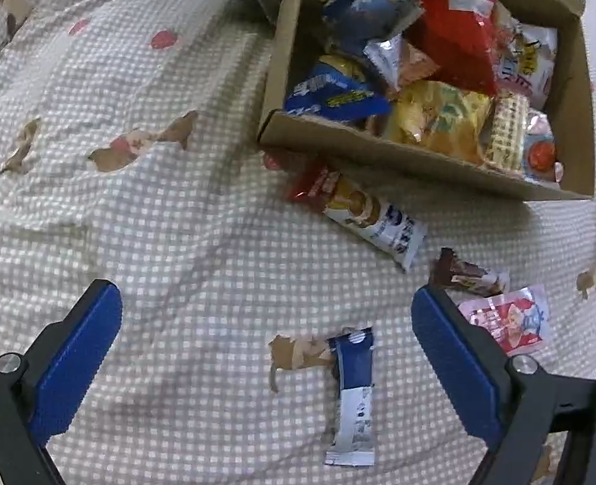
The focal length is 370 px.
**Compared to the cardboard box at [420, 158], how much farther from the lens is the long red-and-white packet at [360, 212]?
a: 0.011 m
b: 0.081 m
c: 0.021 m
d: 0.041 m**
d

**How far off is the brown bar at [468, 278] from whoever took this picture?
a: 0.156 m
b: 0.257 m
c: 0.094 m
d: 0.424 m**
b

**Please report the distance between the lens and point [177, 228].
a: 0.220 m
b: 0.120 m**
a

